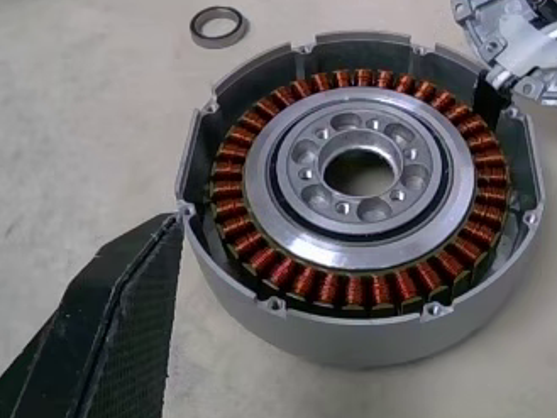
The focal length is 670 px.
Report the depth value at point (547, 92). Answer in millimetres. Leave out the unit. 162
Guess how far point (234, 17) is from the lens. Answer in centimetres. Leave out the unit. 23.6
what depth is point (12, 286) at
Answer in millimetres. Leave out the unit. 174
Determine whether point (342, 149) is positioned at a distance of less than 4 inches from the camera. no
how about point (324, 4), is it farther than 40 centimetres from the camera no
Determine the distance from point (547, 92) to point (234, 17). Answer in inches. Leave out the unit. 4.7
